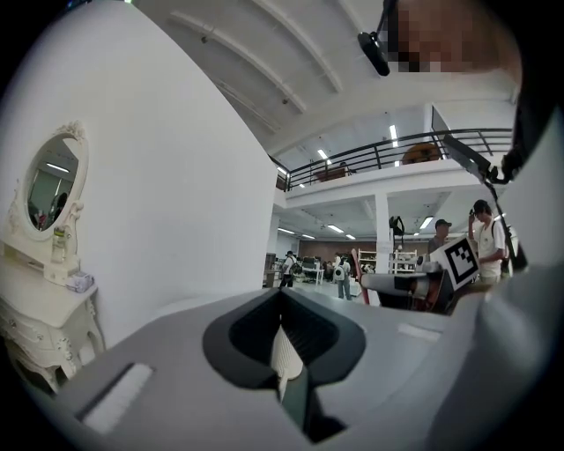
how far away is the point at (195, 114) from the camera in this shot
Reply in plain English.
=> The distance from the camera to the point at (195, 114) is 2.5 ft.
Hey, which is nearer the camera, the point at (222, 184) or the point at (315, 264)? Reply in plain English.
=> Looking at the point at (222, 184) and the point at (315, 264), what sits nearer the lens is the point at (222, 184).
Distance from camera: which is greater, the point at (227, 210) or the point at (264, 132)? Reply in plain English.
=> In terms of distance to the camera, between the point at (227, 210) and the point at (264, 132) the larger belongs to the point at (264, 132).
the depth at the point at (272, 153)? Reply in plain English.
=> The distance from the camera to the point at (272, 153) is 16.6 ft.
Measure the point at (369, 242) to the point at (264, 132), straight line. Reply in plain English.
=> The Euclidean distance from the point at (369, 242) to the point at (264, 132) measures 22.2 ft.
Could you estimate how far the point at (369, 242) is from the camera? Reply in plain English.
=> The point at (369, 242) appears at a camera distance of 17.1 ft.
